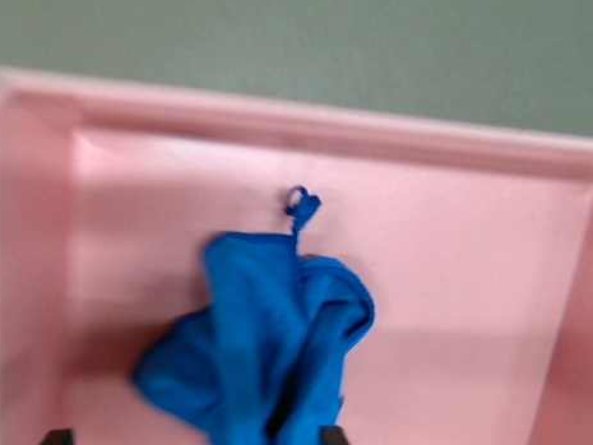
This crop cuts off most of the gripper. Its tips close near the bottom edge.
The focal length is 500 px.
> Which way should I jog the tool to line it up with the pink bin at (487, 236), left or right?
Right, judging by the image.
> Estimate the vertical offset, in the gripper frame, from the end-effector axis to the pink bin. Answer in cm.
Jog 6.1 cm up.
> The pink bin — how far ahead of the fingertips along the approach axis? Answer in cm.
Around 13.0 cm to go.
